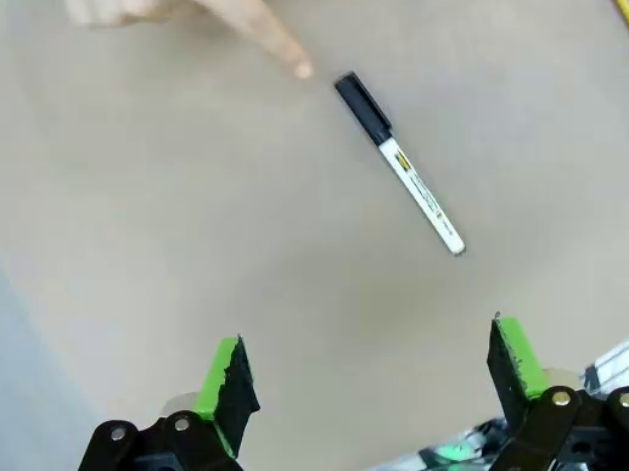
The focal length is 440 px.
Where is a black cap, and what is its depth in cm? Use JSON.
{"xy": [358, 97], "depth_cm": 27.5}
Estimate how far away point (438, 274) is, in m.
0.298
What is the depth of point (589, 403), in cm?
8.9
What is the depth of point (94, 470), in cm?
7.7
